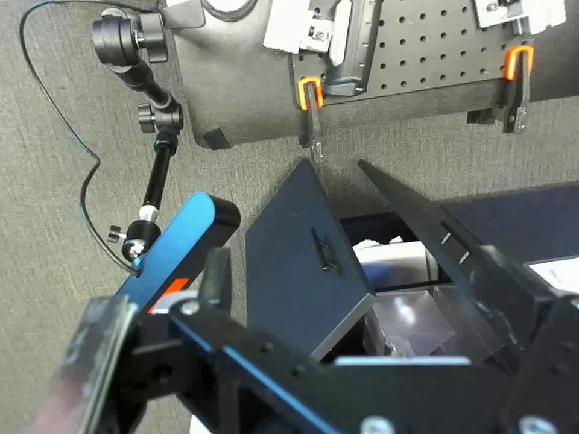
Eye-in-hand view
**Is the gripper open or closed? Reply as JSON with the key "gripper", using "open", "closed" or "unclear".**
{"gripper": "unclear"}

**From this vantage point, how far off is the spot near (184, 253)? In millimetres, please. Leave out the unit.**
330

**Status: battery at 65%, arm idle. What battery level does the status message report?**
65%

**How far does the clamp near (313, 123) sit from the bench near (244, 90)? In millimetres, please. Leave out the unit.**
102

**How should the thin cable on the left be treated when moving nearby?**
Avoid snagging or pulling it.

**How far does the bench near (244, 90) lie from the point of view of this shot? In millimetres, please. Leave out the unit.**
582

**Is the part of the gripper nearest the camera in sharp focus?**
No, the nearest parts at the bottom of the photo look blurry.

